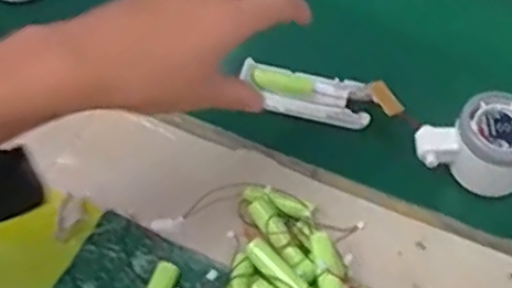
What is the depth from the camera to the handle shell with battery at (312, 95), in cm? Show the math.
Opposite edges: (240, 78), (403, 106)
Real span across the view ≈ 13.0 cm
Apparent span = √((403 − 240)² + (106 − 78)²) = 165 px
Focal length ≈ 740 px
Depth = focal length × real span / apparent span = 740 × 13.0 / 165 = 58.3 cm
